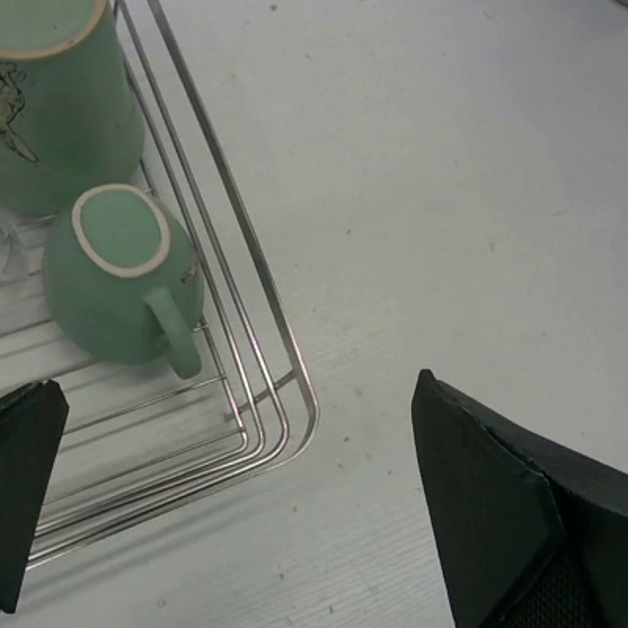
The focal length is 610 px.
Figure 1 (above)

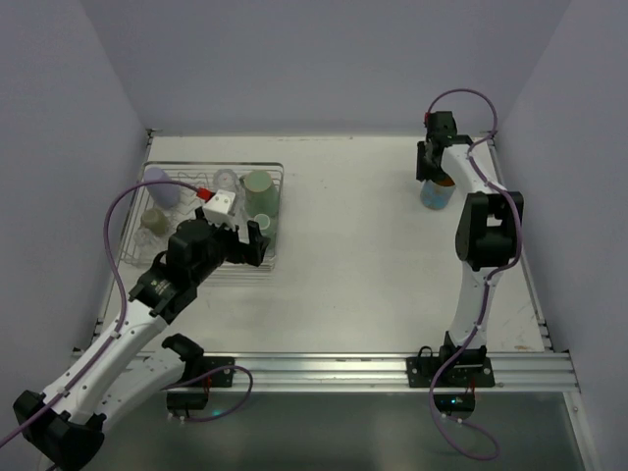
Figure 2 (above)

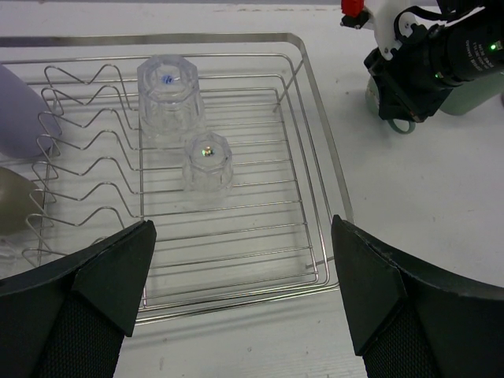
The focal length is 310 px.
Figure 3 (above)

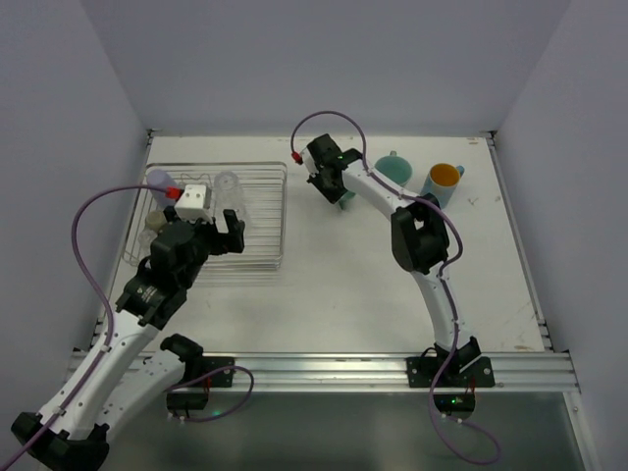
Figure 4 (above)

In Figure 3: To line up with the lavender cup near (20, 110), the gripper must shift left.
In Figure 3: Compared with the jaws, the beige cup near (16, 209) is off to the left.
